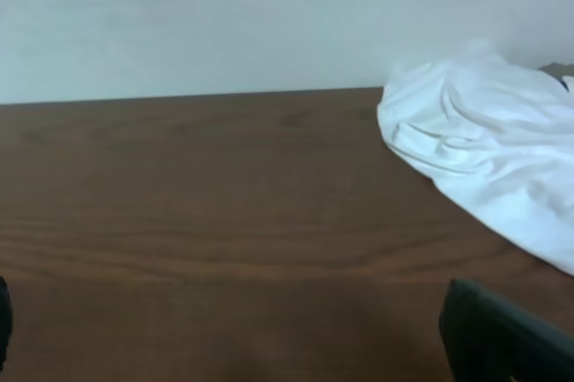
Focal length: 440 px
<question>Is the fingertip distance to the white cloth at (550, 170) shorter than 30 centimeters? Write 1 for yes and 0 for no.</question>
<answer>0</answer>
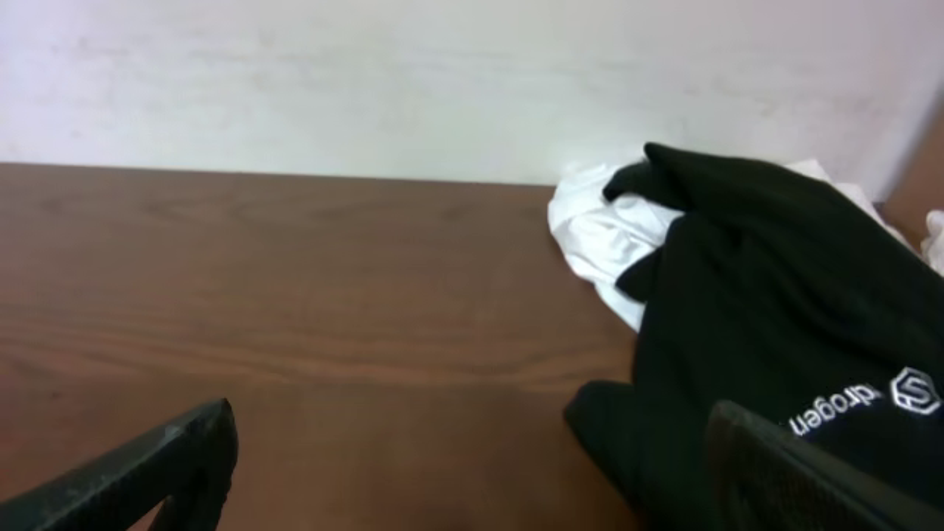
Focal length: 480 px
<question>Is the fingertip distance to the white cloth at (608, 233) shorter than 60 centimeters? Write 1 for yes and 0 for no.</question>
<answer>1</answer>
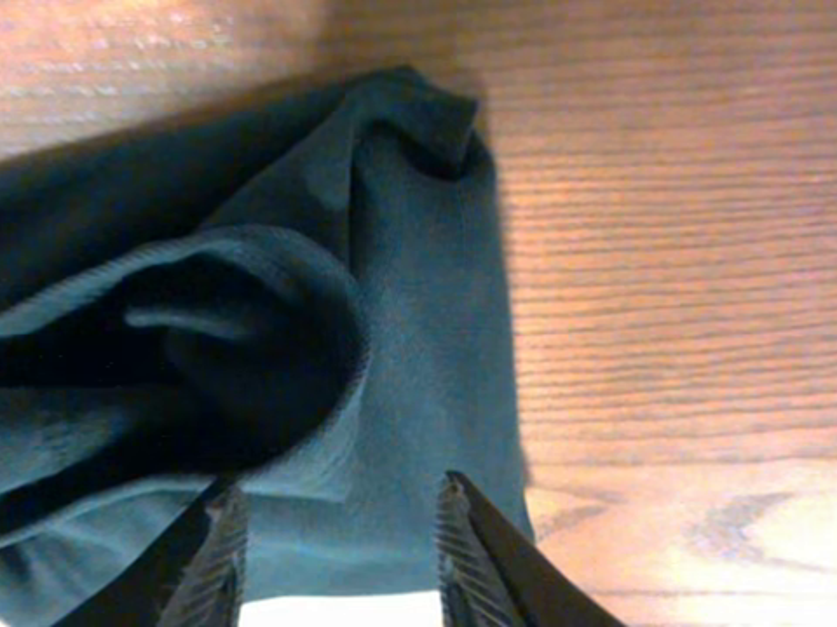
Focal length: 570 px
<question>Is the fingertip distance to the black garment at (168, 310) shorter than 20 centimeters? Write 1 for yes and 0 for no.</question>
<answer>1</answer>
